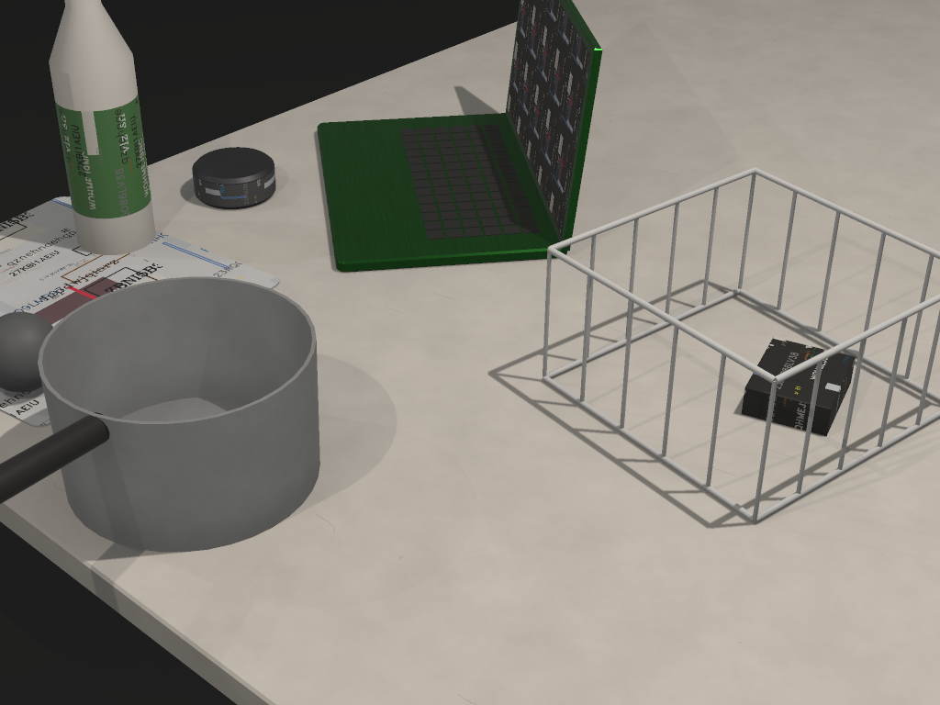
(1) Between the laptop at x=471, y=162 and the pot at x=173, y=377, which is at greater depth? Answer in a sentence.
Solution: The farther one is the laptop.
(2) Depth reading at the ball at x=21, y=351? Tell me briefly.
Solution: Somewhere near 1.15 m.
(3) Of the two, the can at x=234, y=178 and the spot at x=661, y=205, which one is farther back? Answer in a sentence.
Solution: The can at x=234, y=178 is further.
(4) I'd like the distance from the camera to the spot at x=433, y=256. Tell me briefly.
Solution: Around 1.38 m.
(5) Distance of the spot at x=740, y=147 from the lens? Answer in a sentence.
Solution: I'd say 1.62 m.
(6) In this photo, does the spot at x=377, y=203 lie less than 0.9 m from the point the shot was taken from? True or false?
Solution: False
